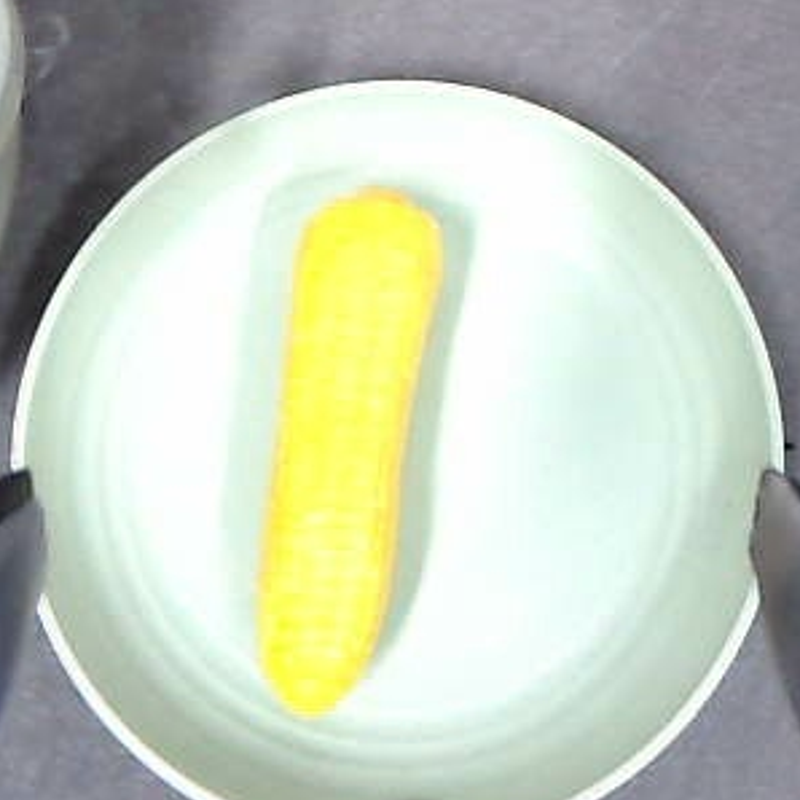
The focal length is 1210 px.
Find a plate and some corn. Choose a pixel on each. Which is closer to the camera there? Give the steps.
Plate: at (594, 433), depth ≈ 33.7 cm
Corn: at (347, 433), depth ≈ 30.4 cm
Comparison: 30.4 < 33.7
Closer: corn
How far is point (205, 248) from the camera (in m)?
0.349
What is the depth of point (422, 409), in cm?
34.1
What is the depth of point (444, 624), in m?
0.326
